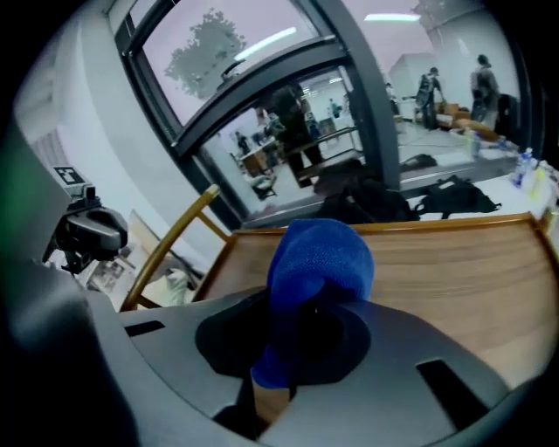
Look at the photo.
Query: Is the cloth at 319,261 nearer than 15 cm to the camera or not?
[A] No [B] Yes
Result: B
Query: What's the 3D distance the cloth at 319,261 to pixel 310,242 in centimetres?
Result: 1.4 cm
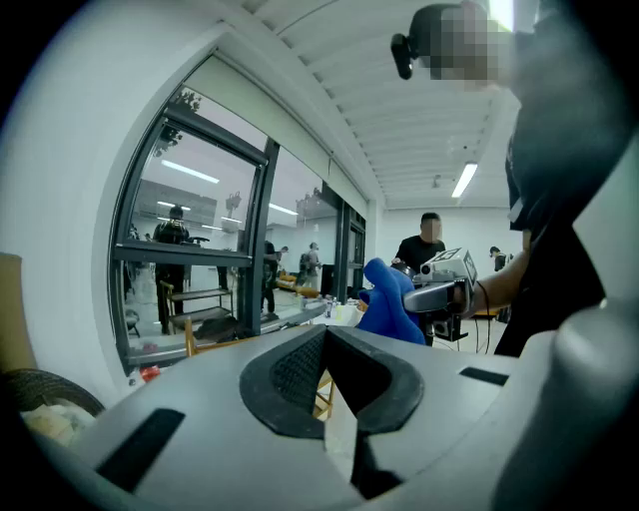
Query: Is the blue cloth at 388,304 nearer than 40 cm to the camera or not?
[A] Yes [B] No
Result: A
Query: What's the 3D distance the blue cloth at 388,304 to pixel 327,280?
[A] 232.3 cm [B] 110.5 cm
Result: A
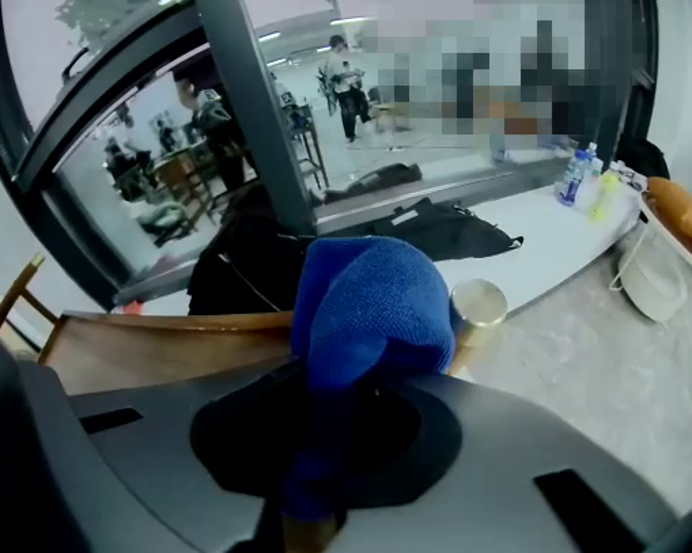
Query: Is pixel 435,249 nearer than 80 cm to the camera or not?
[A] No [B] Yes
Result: B
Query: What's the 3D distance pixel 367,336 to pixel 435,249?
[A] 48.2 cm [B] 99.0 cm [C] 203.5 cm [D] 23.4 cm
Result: A
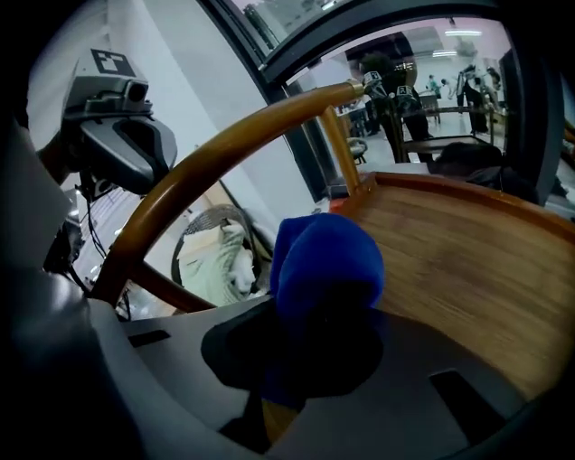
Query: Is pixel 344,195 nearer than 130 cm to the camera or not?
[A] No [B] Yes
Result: B
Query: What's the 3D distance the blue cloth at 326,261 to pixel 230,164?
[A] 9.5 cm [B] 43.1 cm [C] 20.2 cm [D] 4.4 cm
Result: A
